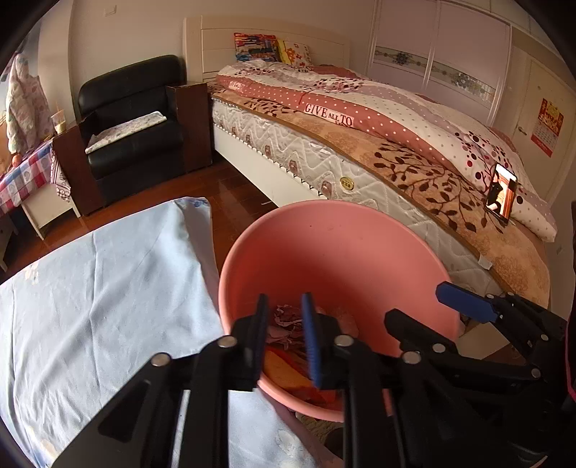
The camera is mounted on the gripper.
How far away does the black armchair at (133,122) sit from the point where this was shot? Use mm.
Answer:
921 millimetres
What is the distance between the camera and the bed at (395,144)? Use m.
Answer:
0.478 metres
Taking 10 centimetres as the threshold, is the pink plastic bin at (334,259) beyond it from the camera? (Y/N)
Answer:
Y
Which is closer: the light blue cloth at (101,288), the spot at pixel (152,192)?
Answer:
the light blue cloth at (101,288)
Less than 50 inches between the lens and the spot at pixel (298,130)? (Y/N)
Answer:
Y
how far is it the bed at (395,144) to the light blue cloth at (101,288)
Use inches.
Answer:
25.5 inches
